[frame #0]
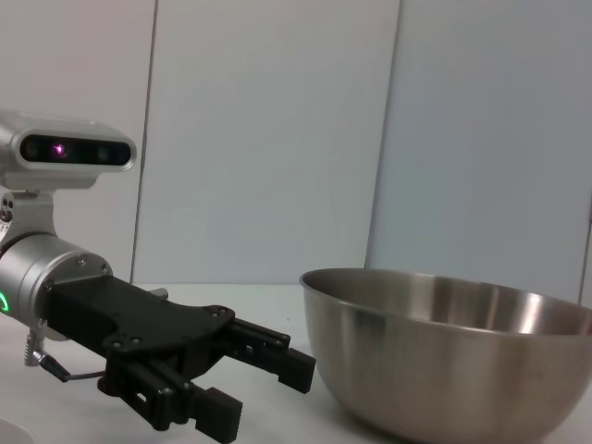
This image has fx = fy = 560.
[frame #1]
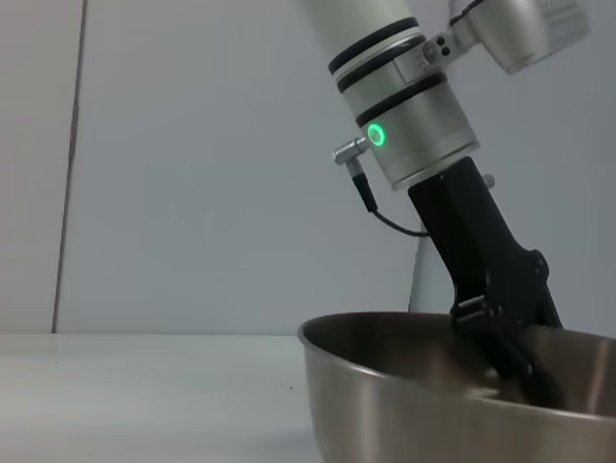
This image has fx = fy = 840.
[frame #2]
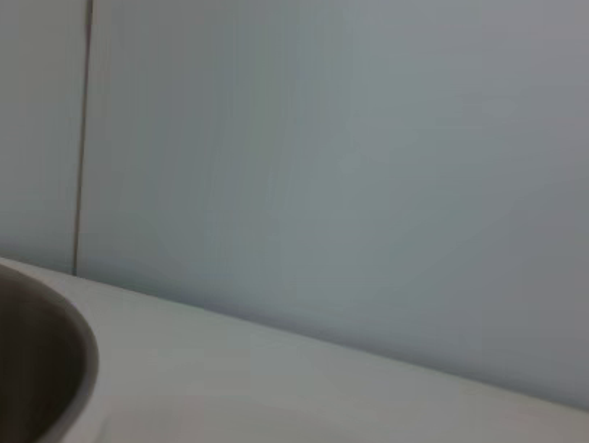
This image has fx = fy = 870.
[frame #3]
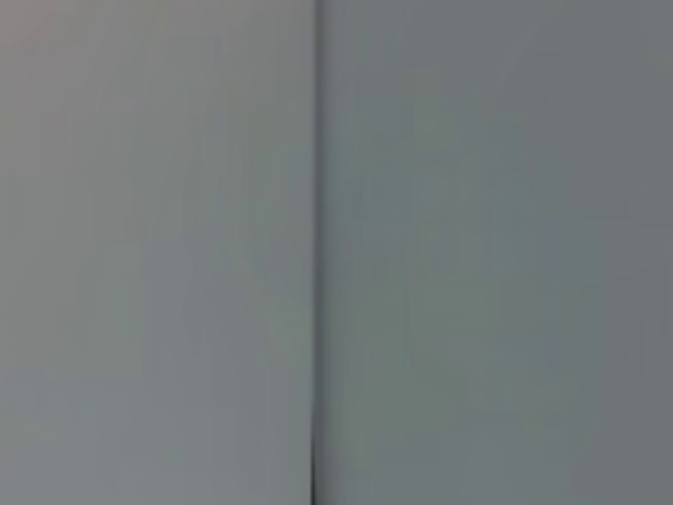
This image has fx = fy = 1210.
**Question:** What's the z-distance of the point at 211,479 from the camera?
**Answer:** 86.3 cm

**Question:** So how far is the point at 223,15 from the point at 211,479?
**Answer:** 32.8 cm

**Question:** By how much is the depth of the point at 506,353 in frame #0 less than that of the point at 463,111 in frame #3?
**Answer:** 51.8 cm

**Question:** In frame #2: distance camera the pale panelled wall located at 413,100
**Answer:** 49.8 cm

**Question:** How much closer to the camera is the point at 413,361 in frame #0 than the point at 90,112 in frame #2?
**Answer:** 23.9 cm

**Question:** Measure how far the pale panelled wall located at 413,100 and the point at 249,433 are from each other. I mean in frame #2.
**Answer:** 20.7 cm

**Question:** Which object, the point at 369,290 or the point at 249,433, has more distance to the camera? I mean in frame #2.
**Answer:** the point at 369,290

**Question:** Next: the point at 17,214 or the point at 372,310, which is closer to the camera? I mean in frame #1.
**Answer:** the point at 17,214

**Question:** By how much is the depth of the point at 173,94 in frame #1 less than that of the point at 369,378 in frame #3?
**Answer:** 14.3 cm

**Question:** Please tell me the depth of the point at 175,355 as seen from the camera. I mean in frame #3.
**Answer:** 84.4 cm

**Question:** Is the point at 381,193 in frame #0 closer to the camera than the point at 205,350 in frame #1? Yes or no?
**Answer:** no

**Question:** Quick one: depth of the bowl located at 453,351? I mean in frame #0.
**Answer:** 34.8 cm

